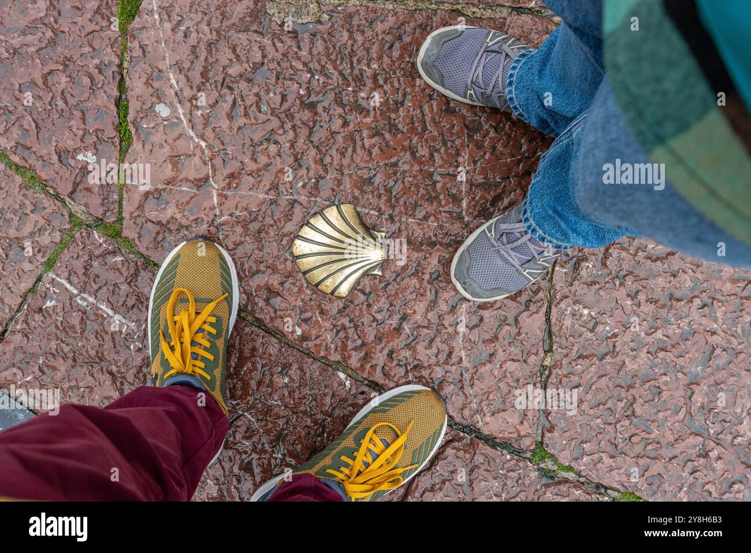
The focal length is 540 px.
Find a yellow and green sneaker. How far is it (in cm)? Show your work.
Location: (378, 446)
Opposite edges: (251, 500), (445, 405)
Apparent span = √((445 − 251)² + (500 − 405)²) = 216 px
Actual span ≈ 27.8 cm
Depth = focal length × actual span / apparent span = 540 × 27.8 / 216 = 69.5 cm
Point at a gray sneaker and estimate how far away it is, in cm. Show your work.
Location: (469, 64)
Opposite edges: (419, 53), (508, 72)
Apparent span = √((508 − 419)² + (72 − 53)²) = 91 px
Actual span ≈ 11.6 cm
Depth = focal length × actual span / apparent span = 540 × 11.6 / 91 = 68.8 cm
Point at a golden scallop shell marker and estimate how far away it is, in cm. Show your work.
Location: (338, 250)
Opposite edges: (295, 263), (383, 237)
Apparent span = √((383 − 295)² + (263 − 237)²) = 92 px
Actual span ≈ 12.2 cm
Depth = focal length × actual span / apparent span = 540 × 12.2 / 92 = 71.6 cm
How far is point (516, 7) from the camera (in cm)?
73.3
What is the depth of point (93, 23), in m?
0.717
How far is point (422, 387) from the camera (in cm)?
72.6
